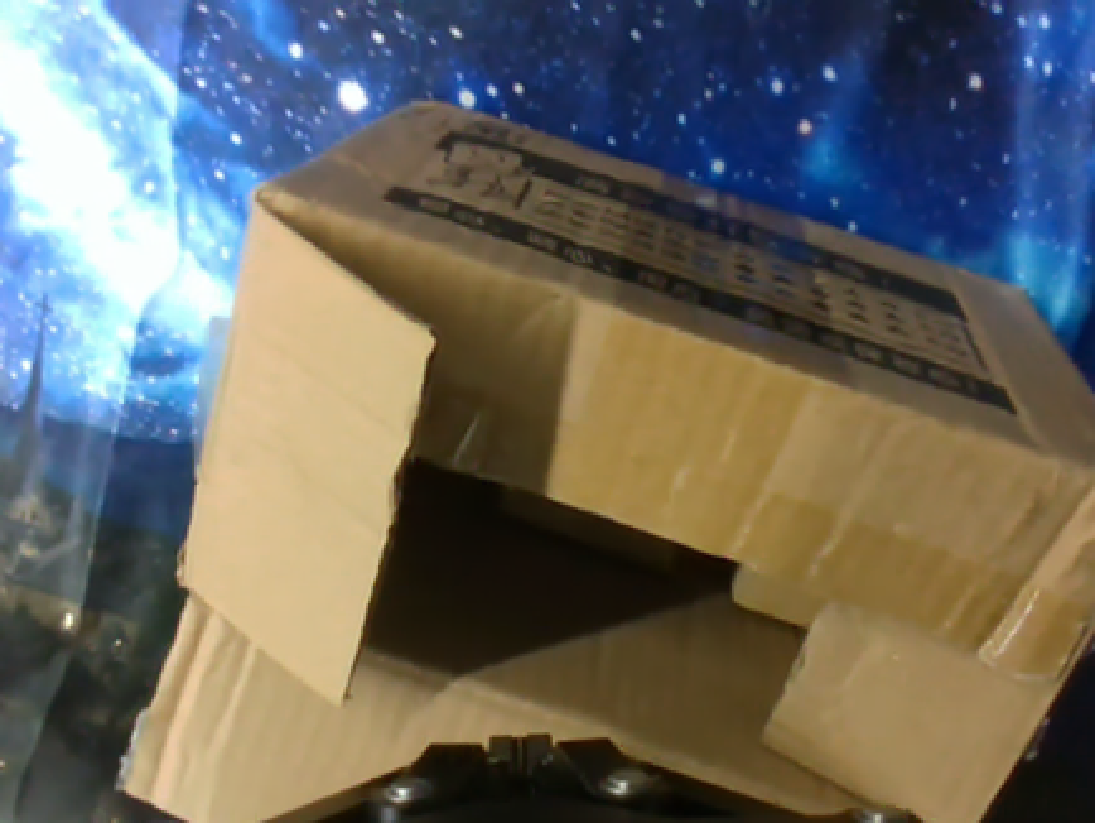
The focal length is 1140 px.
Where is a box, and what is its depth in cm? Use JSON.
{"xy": [546, 326], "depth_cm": 24.6}
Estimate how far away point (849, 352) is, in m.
0.262
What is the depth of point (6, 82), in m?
0.380
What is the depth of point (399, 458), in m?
0.232
